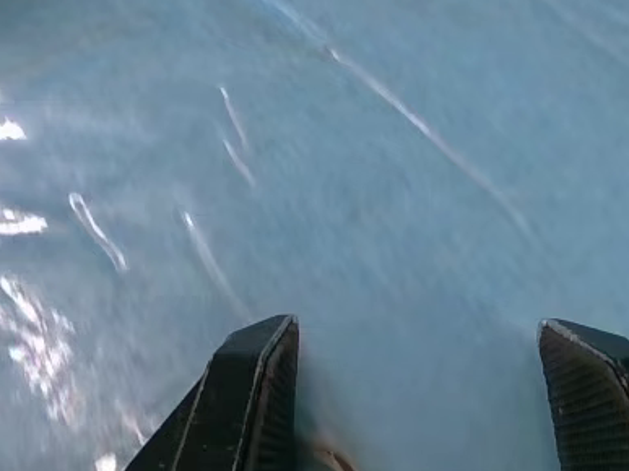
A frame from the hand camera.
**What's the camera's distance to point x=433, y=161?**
0.142 meters

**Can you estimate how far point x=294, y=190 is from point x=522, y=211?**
0.048 meters

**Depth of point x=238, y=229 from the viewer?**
0.131 meters

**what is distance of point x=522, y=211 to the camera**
0.135 meters

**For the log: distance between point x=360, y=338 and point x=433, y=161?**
0.047 meters

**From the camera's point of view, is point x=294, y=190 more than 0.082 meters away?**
Yes

